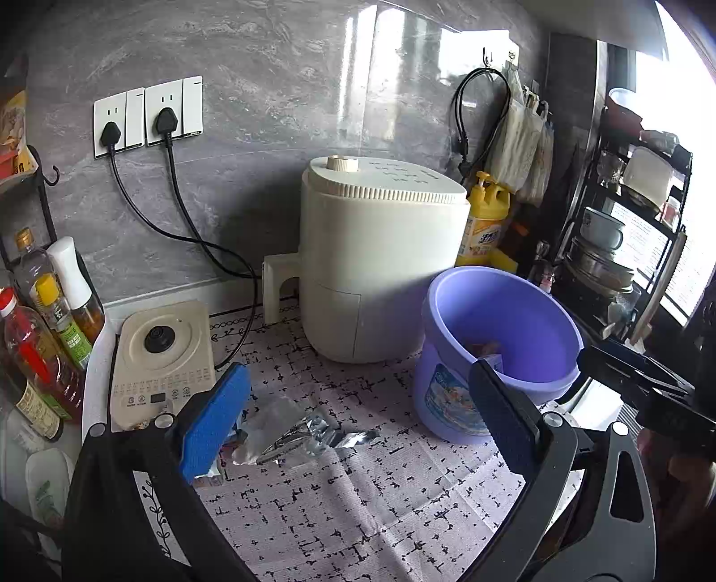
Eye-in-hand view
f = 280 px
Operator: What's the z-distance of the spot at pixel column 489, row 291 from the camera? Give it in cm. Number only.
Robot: 33.9
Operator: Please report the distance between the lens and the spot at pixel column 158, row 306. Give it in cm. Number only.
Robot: 38.9
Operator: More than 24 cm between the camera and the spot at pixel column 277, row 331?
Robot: Yes.
